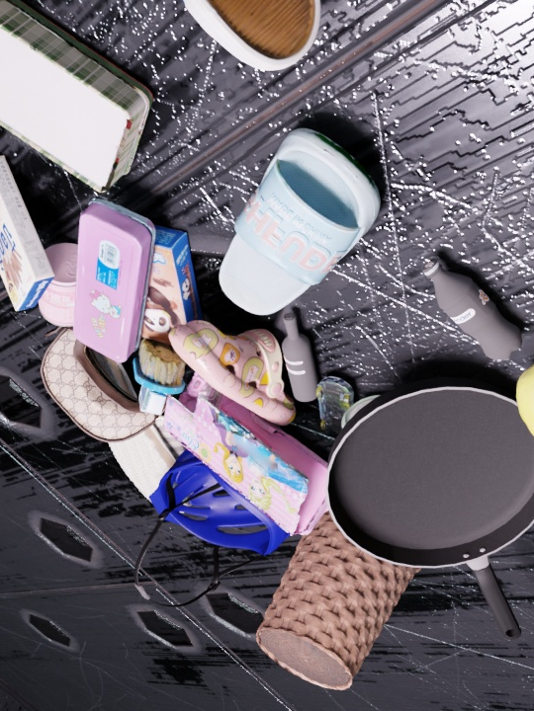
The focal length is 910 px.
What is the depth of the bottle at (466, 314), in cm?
79.4
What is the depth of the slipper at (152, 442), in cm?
120.2
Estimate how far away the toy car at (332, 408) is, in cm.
98.8
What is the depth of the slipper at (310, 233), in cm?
81.9
